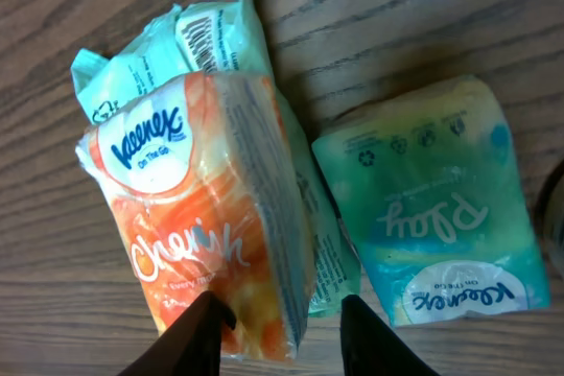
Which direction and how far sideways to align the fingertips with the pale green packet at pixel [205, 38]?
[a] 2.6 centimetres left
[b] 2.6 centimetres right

a

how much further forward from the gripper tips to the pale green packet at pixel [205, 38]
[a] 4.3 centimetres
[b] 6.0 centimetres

a

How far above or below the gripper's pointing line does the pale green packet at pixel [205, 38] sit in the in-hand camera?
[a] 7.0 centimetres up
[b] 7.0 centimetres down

a

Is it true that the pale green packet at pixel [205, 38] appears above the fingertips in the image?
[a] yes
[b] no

a

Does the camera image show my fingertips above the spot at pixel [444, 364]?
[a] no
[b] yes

b

